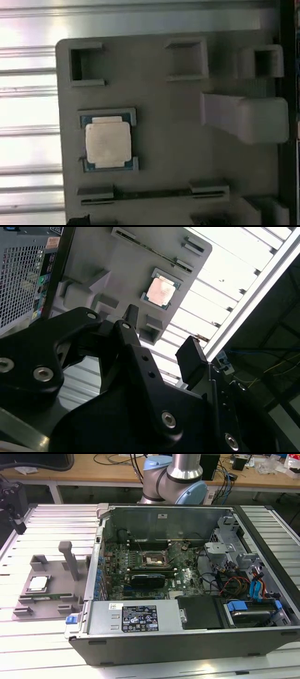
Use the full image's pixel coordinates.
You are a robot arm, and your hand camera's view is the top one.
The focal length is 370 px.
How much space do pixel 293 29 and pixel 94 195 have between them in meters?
0.249

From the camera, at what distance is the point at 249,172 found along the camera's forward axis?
379 mm

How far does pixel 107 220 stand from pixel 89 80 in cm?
14.6

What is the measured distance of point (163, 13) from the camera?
1.190 feet

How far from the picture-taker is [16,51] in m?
0.354

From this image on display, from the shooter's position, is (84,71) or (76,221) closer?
(76,221)

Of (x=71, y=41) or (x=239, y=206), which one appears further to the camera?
(x=239, y=206)

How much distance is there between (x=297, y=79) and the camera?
14.22 inches

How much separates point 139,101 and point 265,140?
6.09 inches

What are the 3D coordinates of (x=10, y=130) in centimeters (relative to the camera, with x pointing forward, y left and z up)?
(36.0, 14.0, -1.8)

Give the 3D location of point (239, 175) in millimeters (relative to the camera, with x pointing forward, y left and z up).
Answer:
(379, -90, -63)

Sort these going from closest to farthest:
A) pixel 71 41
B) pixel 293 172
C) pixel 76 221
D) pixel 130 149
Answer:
pixel 76 221, pixel 71 41, pixel 130 149, pixel 293 172

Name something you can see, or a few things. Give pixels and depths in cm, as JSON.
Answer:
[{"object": "grey tray", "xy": [172, 143], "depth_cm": 36.9}, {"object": "cpu", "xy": [107, 143], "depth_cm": 34.8}]

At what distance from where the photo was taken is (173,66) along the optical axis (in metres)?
0.362

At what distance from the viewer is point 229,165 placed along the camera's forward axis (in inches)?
14.84

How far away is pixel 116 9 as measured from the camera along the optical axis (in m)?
0.360

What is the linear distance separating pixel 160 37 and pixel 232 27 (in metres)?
0.075

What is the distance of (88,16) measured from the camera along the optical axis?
35.5 centimetres
